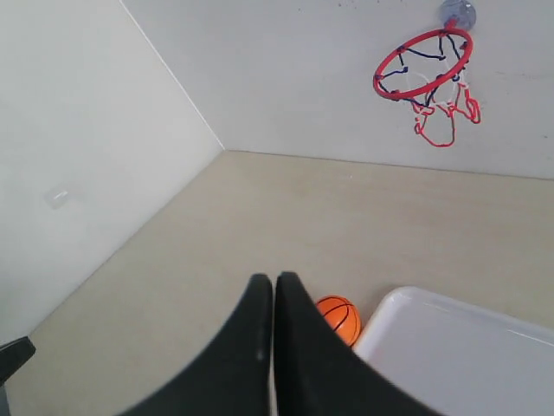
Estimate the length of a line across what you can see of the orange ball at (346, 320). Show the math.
Real size: about 5.8 cm
Endpoints: (328, 296), (358, 337)
Apparent size = sqrt((358 - 328)^2 + (337 - 296)^2) = 51 px
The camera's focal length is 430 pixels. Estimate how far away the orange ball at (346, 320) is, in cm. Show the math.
Distance from the camera = focal length * real size / apparent size = 430 * 5.8 / 51 = 48.9 cm
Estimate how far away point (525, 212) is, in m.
0.515
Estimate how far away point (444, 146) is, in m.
0.613
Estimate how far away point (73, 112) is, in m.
0.921
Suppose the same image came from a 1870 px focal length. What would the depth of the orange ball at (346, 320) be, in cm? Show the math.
Distance from the camera = focal length * real size / apparent size = 1870 * 5.8 / 51 = 212.7 cm
